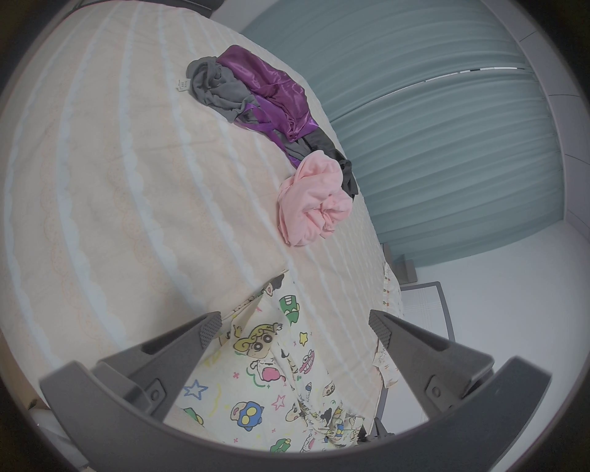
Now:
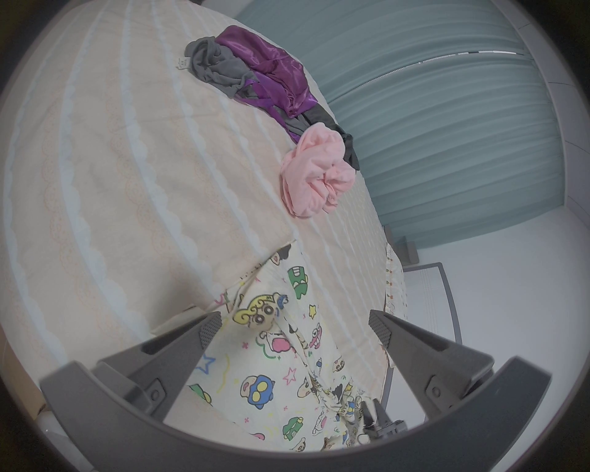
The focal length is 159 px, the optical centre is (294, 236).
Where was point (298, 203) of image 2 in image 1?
[293, 234]
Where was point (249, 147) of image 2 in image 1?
[247, 175]
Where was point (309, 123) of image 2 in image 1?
[309, 147]
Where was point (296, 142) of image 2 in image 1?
[295, 167]
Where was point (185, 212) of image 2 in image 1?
[180, 247]
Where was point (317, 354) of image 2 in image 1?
[307, 378]
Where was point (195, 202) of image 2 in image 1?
[190, 237]
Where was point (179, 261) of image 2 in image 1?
[174, 296]
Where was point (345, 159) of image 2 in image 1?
[343, 185]
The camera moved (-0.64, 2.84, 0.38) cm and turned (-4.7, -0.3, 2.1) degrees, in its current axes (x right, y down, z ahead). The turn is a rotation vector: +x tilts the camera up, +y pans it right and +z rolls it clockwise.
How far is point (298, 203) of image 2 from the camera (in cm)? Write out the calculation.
Same point in image 1: (293, 234)
Lens distortion: small
Without the rotation = (293, 234) rotated by (4.7, 0.3, -2.1) degrees = (294, 221)
Parallax in y = 221 - 203 = 18 px
Pixels from centre = 221 - 236 = -15 px
Depth = (focal length * move down - pixels from centre * move ahead) / parallax = (159 * 2.84 - (-15) * 0.38) / 18 = (451.56 - (-5.7)) / 18 = 457.26 / 18 = 25.4 cm
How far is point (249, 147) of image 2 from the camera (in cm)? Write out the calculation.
Same point in image 1: (247, 175)
Lens distortion: too large to triangulate
Depth by eye: about 23.6 cm
